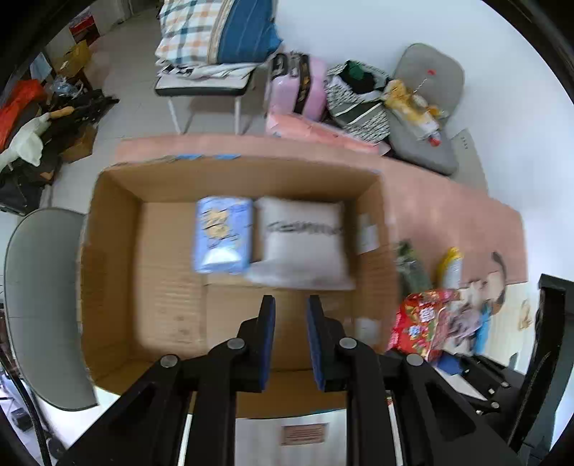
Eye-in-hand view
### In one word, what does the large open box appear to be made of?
Cardboard

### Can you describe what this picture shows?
An open box holding a blue pack and a white pack sits on a cluttered table, with black gripper fingers reaching over it and chairs holding assorted items behind.

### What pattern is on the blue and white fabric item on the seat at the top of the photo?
It has a checked pattern.

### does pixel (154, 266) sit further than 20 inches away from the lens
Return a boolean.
False

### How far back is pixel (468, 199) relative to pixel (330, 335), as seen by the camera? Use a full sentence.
How much farther pixel (468, 199) is than pixel (330, 335) from the camera: 12.0 inches.

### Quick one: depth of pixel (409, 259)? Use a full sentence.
Seen from the camera, pixel (409, 259) lies at a depth of 12.1 inches.

